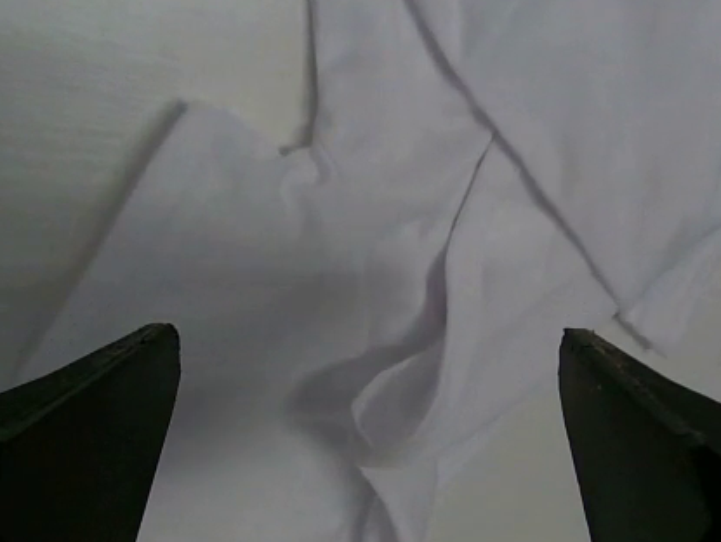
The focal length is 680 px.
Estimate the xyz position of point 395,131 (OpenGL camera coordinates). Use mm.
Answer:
(11, 43, -210)

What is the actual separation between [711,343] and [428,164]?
0.705 feet

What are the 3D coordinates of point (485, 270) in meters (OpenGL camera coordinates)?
(0.046, 0.000, -0.250)

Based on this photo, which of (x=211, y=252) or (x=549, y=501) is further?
(x=549, y=501)

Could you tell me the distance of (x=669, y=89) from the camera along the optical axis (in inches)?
10.05

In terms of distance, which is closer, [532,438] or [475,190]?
[475,190]

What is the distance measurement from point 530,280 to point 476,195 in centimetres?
4.9

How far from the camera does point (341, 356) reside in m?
0.236

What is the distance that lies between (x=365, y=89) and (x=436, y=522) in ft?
0.635

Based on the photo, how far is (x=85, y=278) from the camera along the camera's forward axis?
0.186 meters

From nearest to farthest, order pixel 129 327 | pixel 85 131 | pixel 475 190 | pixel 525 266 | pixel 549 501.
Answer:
pixel 85 131, pixel 129 327, pixel 475 190, pixel 525 266, pixel 549 501

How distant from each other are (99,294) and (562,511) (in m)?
0.260

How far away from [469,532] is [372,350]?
0.126 meters

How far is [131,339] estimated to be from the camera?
0.135 meters

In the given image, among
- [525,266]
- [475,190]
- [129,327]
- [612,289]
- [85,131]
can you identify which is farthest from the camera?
[612,289]

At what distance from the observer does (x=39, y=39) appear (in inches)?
6.22

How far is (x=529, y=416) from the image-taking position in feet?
0.976

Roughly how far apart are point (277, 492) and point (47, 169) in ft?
0.455

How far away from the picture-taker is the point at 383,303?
0.771ft

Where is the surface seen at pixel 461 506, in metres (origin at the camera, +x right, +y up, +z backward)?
(0.045, -0.105, -0.302)

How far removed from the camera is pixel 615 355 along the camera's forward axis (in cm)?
12.2

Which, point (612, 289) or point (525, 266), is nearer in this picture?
point (525, 266)

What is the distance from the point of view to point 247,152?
191 mm
